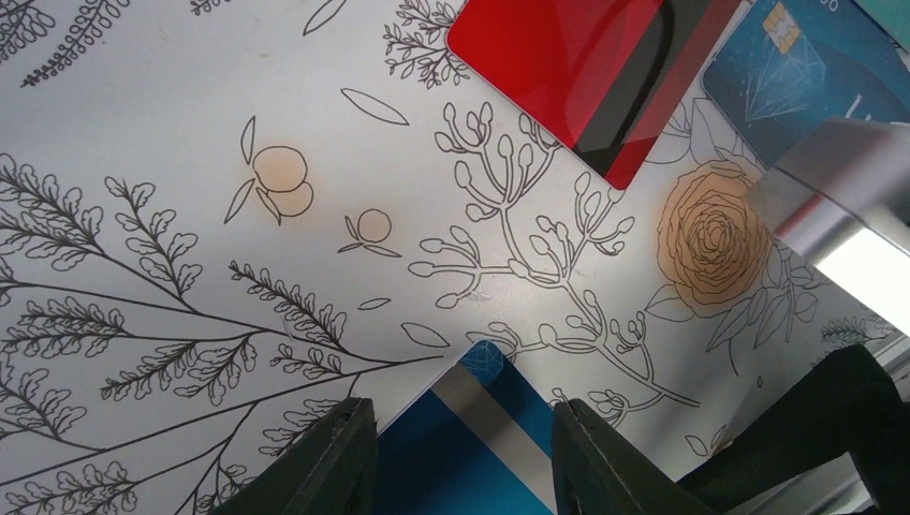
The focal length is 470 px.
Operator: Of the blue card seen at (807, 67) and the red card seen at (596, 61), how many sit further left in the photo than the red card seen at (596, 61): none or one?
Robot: none
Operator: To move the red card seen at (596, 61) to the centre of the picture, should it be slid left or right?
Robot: left
